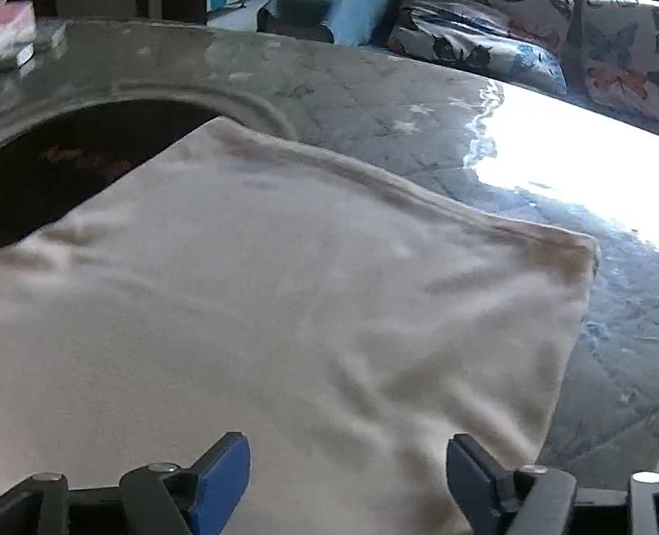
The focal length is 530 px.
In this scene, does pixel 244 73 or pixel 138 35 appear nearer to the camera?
pixel 244 73

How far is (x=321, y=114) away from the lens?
0.42 meters

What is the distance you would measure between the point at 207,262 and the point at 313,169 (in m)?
0.11

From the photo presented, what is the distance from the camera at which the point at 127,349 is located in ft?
0.70

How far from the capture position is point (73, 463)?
0.17 metres

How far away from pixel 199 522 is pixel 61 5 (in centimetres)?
289.9

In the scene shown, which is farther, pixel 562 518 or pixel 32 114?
pixel 32 114

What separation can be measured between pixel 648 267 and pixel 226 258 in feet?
0.85

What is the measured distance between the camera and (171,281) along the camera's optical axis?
252 millimetres

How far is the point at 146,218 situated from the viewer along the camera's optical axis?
0.953ft

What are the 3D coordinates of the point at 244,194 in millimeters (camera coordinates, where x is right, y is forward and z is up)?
(-52, 315, 45)

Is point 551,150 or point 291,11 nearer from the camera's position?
point 551,150

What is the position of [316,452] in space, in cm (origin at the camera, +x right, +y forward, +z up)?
(-0.5, 18.2, -6.7)

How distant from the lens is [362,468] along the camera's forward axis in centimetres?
17.6

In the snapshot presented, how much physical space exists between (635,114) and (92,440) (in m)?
1.83

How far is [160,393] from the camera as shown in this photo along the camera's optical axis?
19.7cm

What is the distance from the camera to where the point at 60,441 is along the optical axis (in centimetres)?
17.2
